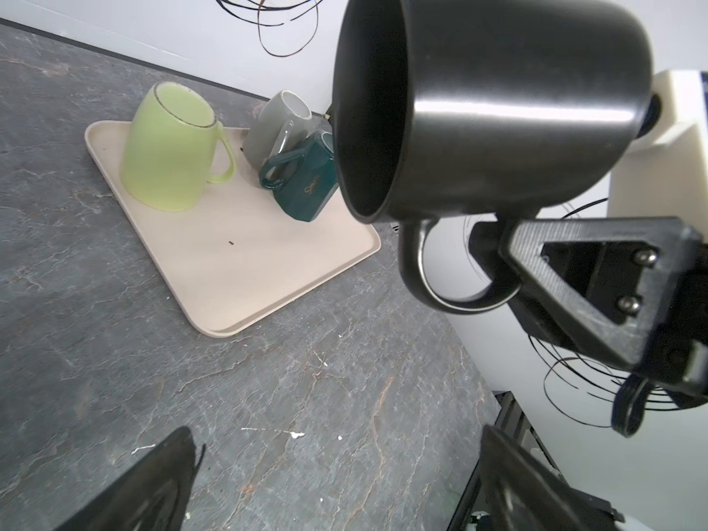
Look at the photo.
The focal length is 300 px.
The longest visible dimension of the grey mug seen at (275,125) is 11.8 cm.
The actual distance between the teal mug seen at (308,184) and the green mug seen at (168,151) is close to 18.4 cm.
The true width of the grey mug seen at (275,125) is 6.6 cm.
